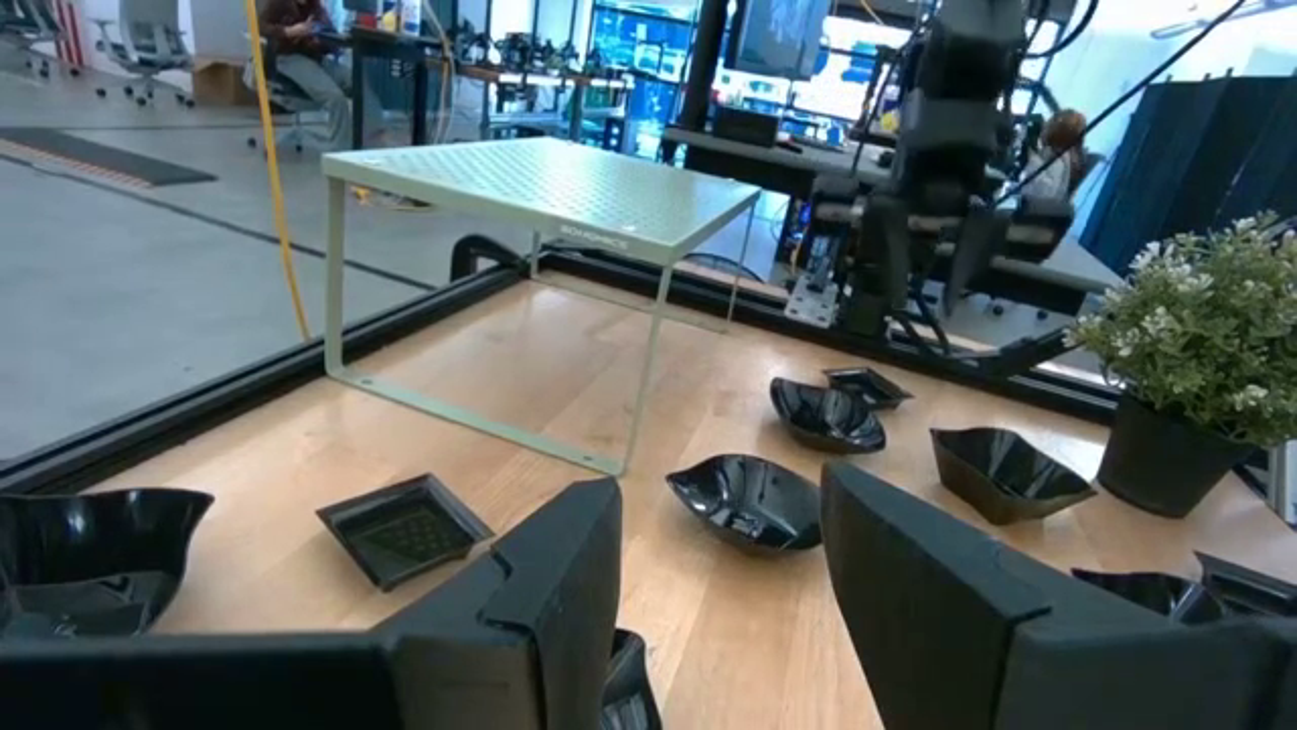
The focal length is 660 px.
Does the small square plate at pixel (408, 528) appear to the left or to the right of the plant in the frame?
left
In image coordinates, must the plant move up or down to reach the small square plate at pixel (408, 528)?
down
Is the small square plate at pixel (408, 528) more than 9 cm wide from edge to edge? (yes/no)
No.
